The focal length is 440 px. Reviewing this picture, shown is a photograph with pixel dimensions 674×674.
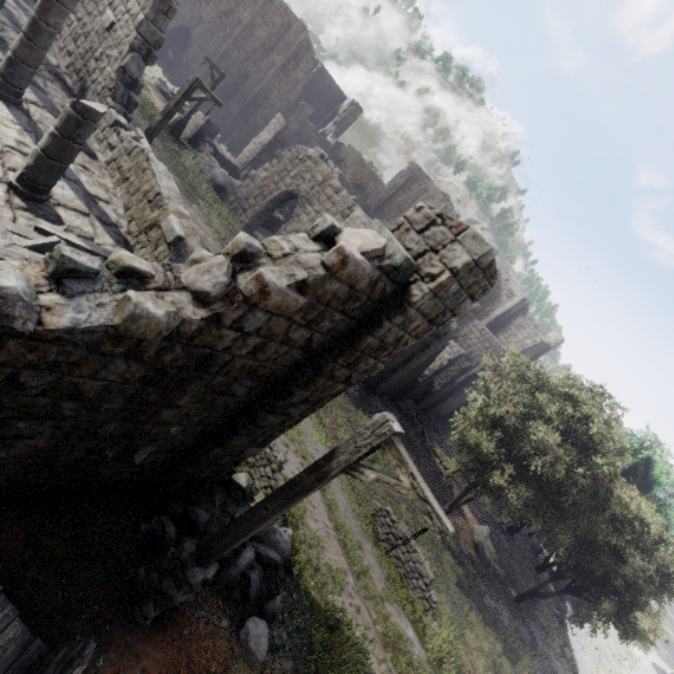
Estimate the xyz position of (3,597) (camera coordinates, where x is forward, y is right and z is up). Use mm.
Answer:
(4575, -3589, -2800)

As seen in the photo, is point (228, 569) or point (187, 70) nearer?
point (228, 569)

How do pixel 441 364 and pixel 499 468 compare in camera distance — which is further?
pixel 441 364

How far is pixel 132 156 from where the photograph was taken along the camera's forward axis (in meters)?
11.4

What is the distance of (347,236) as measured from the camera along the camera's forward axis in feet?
18.7

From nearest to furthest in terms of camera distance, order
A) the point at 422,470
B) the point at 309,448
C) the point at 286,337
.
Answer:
the point at 286,337
the point at 309,448
the point at 422,470

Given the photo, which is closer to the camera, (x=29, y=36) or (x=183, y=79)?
(x=29, y=36)

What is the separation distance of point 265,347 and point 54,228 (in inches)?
194

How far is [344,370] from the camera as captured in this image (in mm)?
7268

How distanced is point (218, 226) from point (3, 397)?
63.0ft

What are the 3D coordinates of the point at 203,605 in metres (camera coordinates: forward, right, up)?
(7.37, -2.28, -4.58)

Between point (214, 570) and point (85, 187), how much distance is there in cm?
896

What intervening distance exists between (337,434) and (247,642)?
31.6 ft

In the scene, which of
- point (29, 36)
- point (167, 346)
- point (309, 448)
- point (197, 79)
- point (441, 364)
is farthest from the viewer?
point (441, 364)

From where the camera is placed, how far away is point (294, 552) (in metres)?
10.1

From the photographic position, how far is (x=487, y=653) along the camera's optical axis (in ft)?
50.6

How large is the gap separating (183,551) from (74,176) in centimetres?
883

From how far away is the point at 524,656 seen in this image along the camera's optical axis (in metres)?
17.9

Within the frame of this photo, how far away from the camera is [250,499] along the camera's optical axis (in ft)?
33.3

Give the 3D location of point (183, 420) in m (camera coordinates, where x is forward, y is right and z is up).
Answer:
(6.54, -2.30, -1.26)

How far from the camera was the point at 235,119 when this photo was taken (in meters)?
44.1

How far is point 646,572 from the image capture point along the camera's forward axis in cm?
1933

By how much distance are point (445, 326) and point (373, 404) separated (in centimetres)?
562
